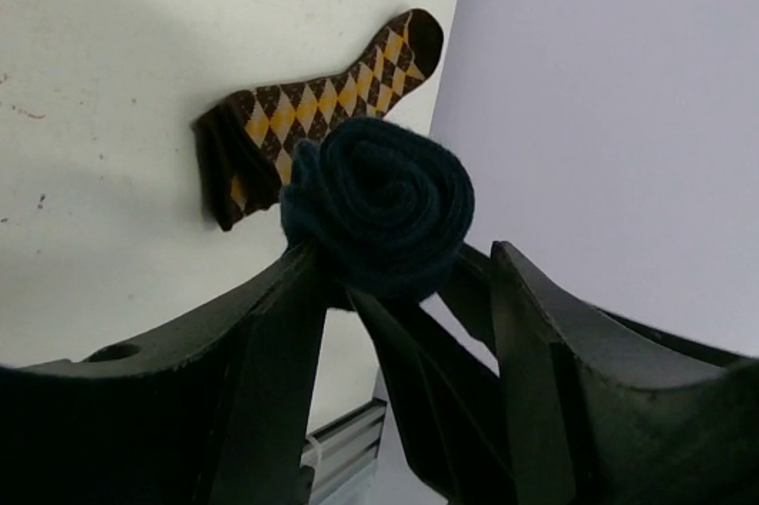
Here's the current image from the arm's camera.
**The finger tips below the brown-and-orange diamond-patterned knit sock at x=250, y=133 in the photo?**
yes

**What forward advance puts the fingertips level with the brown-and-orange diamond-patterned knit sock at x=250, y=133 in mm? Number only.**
160

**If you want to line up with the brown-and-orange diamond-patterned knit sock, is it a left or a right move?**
left

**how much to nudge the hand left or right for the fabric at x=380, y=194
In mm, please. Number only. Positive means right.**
-6

